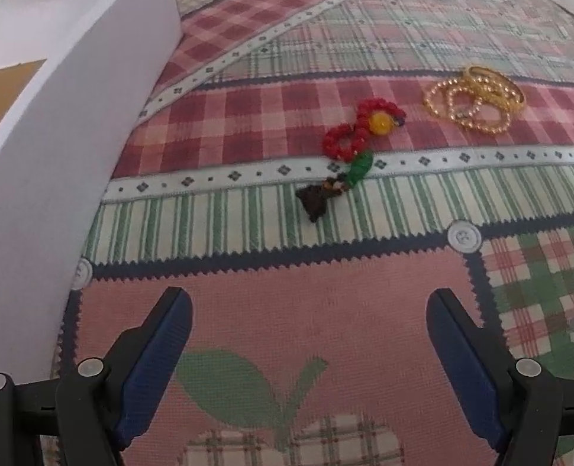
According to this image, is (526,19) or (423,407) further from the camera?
(526,19)

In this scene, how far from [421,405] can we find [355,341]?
0.050 m

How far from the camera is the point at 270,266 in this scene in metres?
0.208

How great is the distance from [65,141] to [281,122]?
0.509ft

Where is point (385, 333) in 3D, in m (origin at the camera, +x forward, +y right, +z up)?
(0.186, 0.052, -0.054)

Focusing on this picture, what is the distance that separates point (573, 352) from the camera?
166mm

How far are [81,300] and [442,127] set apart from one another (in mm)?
285

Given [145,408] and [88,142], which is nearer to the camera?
[145,408]

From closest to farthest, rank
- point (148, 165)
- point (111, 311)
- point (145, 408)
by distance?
point (145, 408) < point (111, 311) < point (148, 165)

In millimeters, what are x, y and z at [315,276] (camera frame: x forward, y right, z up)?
(204, 16, -24)

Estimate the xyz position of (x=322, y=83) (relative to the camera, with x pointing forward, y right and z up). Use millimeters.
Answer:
(286, 29, 124)

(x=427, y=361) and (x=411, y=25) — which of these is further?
(x=411, y=25)

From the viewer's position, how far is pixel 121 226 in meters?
0.224

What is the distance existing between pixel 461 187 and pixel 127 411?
23.4cm

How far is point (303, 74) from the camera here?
0.964 feet

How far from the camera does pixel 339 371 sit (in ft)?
0.582

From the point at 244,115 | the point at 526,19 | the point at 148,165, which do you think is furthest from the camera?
the point at 526,19

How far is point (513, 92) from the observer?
275 millimetres

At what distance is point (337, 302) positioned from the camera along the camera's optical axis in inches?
7.71

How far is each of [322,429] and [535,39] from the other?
1.590ft

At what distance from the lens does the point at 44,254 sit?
0.576ft

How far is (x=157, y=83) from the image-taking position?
0.969ft

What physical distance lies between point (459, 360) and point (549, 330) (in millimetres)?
147
